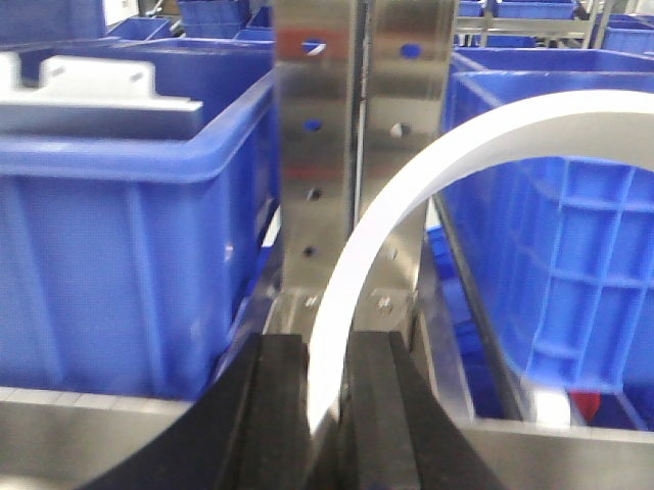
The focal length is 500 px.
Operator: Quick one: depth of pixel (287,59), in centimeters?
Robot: Around 30.3 cm.
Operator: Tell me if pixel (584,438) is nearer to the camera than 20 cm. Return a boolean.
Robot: False
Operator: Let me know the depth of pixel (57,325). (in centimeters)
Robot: Around 30.9 cm.
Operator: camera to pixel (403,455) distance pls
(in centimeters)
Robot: Around 7.3 cm.
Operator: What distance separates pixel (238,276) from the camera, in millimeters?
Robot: Around 360 mm.
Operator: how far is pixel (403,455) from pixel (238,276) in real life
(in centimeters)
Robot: Around 29.5 cm.
